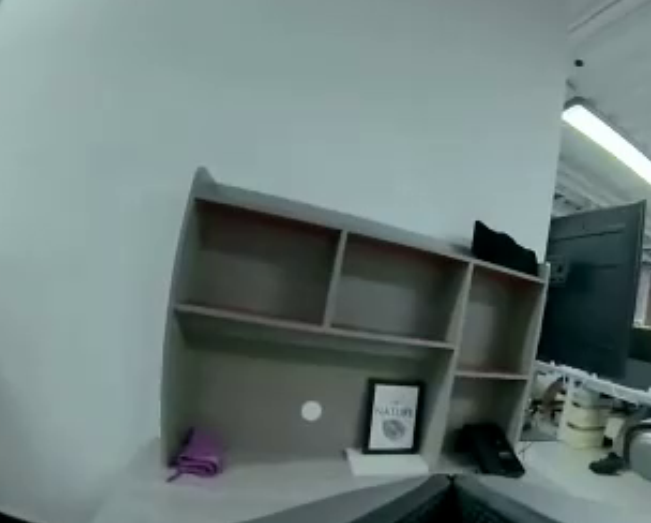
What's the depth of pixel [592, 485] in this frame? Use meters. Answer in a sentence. The distance between the lens and pixel [592, 485] is 1.420 m.
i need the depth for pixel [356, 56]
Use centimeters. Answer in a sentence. Measured from the camera, pixel [356, 56] is 85.0 cm away.
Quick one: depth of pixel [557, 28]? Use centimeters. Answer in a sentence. In camera coordinates, pixel [557, 28] has a depth of 94.7 cm.
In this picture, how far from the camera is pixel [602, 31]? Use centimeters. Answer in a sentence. The camera is separated from pixel [602, 31] by 126.6 cm.
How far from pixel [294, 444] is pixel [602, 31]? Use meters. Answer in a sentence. The real-world distance between pixel [602, 31] and pixel [294, 444] is approximately 2.514 m.
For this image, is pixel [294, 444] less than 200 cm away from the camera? yes
